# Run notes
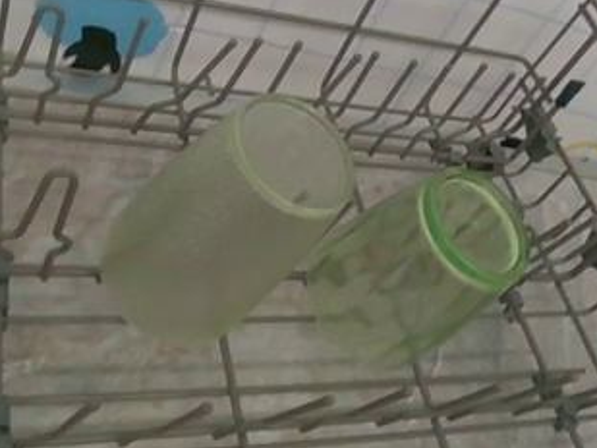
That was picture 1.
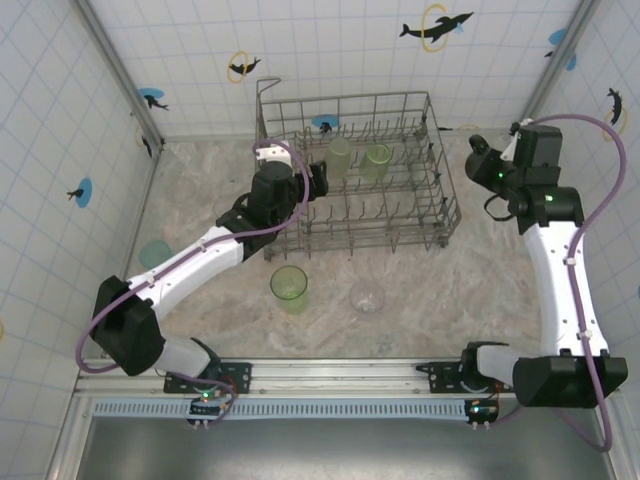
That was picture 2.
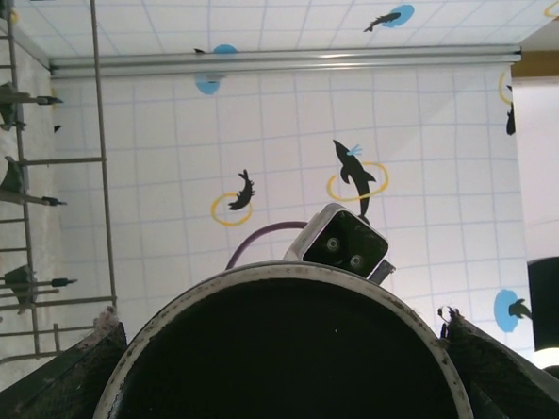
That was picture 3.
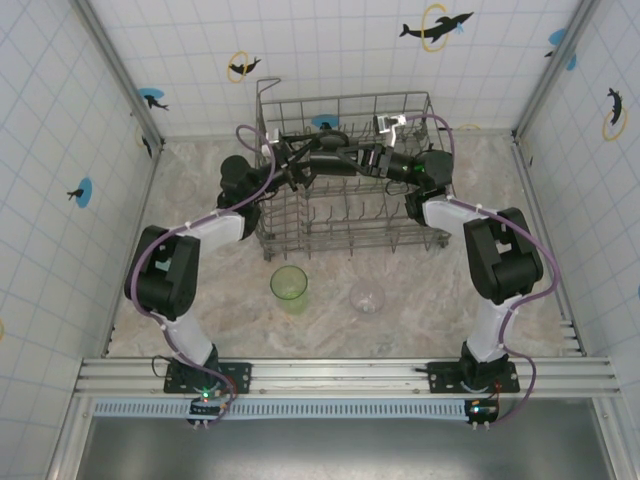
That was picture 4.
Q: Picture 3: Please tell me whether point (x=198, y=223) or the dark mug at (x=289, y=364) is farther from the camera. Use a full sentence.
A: Between point (x=198, y=223) and the dark mug at (x=289, y=364), the greater distance from the camera belongs to point (x=198, y=223).
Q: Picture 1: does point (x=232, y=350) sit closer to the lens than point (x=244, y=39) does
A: yep
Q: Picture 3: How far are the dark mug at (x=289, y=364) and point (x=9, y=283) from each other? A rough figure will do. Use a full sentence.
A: The real-world distance between the dark mug at (x=289, y=364) and point (x=9, y=283) is approximately 40 cm.
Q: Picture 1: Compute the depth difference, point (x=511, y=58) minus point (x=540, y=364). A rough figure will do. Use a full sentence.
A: The difference in camera distance, point (x=511, y=58) minus point (x=540, y=364), is 11 cm.
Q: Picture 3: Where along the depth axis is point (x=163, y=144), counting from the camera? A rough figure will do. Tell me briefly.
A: The scene depth at point (x=163, y=144) is 73 cm.
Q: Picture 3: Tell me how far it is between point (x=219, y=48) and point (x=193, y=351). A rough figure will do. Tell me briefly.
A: The distance from point (x=219, y=48) to point (x=193, y=351) is 71 cm.
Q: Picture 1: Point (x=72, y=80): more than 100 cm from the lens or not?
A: nope
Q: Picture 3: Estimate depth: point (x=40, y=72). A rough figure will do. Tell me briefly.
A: The picture puts point (x=40, y=72) at a depth of 60 cm.
